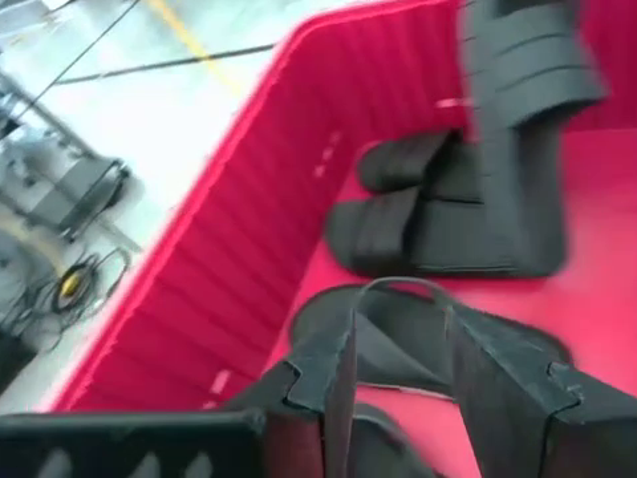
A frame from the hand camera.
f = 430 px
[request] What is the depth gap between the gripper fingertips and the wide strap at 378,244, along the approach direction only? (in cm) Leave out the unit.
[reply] 34.1
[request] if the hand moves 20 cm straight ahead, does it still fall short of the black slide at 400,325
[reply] Yes.
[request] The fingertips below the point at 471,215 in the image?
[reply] Yes.
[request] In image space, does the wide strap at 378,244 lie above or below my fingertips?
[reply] Above.
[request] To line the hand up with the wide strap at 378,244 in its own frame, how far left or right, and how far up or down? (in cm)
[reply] right: 0.8, down: 10.5
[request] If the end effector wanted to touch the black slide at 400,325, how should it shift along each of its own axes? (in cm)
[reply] right: 2.9, down: 17.5, forward: 29.0
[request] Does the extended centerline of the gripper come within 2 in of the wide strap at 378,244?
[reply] No.
